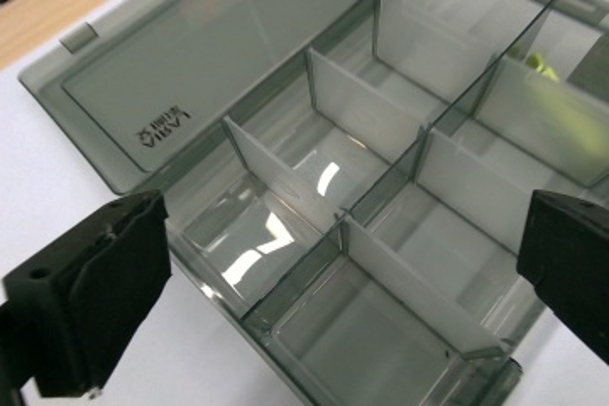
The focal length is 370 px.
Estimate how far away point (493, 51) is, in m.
0.15
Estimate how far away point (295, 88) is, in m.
0.20
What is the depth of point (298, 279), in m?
0.13
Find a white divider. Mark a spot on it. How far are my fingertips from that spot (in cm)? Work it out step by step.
Where the fingertips would meet: pixel (350, 209), depth: about 11.2 cm
White divider: pixel (427, 300), depth: about 12.5 cm
Forward = object depth - fingertip depth = 12.5 - 11.2 = 1.3 cm
Right of the fingertips: about 2.7 cm
Down from the fingertips: about 3.1 cm
Total distance = sqrt(forward^2 + right^2 + down^2) = sqrt(1.3^2 + 2.7^2 + 3.1^2) = 4.3 cm
